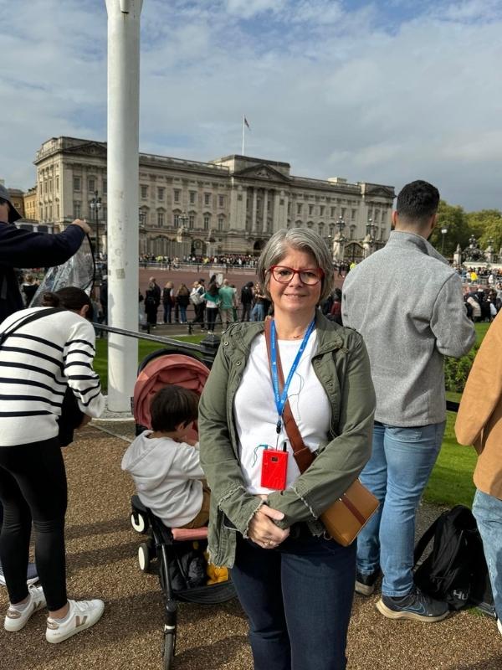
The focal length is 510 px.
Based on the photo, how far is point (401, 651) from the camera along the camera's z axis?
8.14 ft

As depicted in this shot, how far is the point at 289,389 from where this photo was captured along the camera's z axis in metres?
1.73

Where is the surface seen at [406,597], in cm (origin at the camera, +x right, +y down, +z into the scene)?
(81, 138, 269)

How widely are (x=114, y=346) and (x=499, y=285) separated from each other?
3915 cm

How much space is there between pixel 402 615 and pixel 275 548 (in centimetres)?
141

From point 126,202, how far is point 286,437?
183 inches

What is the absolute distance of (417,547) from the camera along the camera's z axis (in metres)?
2.92

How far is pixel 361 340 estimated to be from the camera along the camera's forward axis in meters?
1.77

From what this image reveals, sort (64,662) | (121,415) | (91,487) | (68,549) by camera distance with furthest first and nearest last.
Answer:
(121,415) → (91,487) → (68,549) → (64,662)

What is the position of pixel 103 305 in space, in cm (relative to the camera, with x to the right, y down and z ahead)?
(-444, -89, 1544)

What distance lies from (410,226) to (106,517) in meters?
2.89

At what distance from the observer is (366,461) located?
1733mm

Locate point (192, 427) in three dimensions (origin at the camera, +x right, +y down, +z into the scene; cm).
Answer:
(-36, 57, 317)

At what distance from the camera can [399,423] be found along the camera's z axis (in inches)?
99.6

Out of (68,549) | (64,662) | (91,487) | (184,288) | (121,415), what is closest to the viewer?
(64,662)

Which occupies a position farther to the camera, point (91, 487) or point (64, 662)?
point (91, 487)

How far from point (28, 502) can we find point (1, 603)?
3.07ft

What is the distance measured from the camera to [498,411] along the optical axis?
202 centimetres

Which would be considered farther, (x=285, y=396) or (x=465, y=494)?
(x=465, y=494)

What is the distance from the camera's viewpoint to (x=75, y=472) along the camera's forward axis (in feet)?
14.7

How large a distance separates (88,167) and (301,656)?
82914mm

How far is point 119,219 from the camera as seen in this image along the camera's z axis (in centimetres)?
574

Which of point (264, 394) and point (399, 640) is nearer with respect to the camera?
point (264, 394)
